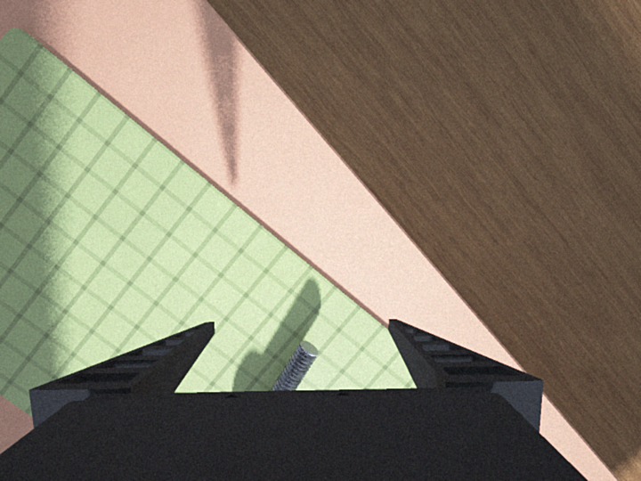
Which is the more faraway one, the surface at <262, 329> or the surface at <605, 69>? Looking at the surface at <262, 329> and the surface at <605, 69>, the one further back is the surface at <605, 69>.
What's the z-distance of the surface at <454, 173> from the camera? In this image, the depth of the surface at <454, 173> is roughly 0.91m.
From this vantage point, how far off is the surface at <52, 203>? The camera sees the surface at <52, 203> at a depth of 0.19m.
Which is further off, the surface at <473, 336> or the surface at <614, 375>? Of the surface at <473, 336> and the surface at <614, 375>, the more distant from the viewpoint is the surface at <614, 375>.
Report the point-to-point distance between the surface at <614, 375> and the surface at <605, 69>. The distance separating the surface at <614, 375> and the surface at <605, 69> is roughly 1.09m.
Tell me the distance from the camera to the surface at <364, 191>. In this image, the depth of the surface at <364, 191> is roughly 0.20m.
